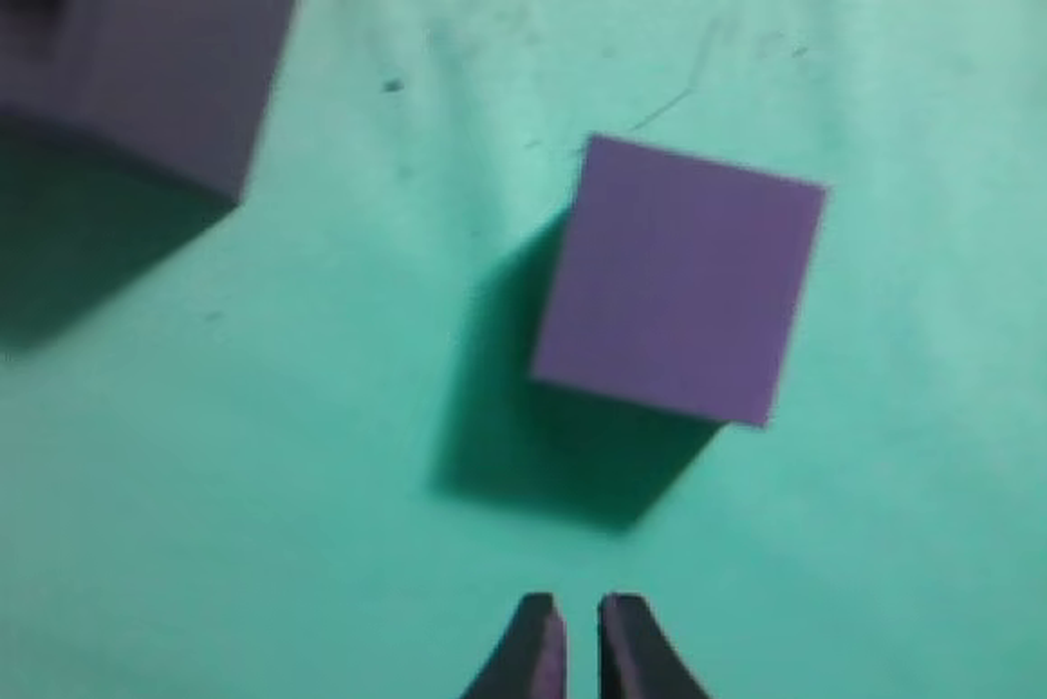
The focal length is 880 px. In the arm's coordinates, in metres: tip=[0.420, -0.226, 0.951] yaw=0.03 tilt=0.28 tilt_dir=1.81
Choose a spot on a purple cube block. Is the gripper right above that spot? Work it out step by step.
Purple cube block: at (681, 279)
Going straight down, the gripper lands at: (592, 423)
Offset right in the picture: about 0.020 m
Offset up in the picture: about 0.040 m
Picture right, in the arm's axes = (cos(yaw), sin(yaw)) = (cos(0.03), sin(0.03)) = (1.000, 0.030)
Picture up, in the arm's axes = (-sin(yaw), cos(yaw)) = (-0.030, 1.000)
Move = offset right * picture right + offset up * picture up = 0.020 * (1.000, 0.030) + 0.040 * (-0.030, 1.000) = (0.019, 0.041) m
Target = tip + move = (0.420, -0.226) + (0.019, 0.041) = (0.439, -0.185) m
Distance to move = sqrt(0.019^2 + 0.041^2) = 0.045 m
Lined up (within 0.02 m)? 0.045 >= 0.02, so no
